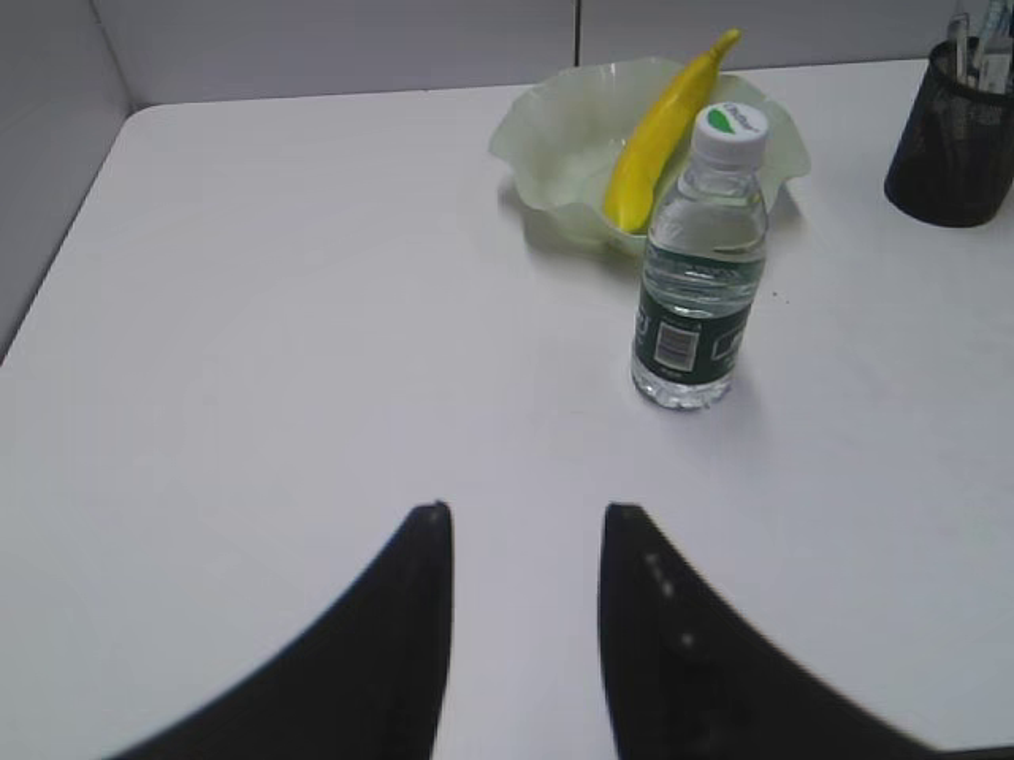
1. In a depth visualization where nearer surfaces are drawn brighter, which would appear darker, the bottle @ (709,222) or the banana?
the banana
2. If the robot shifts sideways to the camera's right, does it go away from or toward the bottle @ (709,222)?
toward
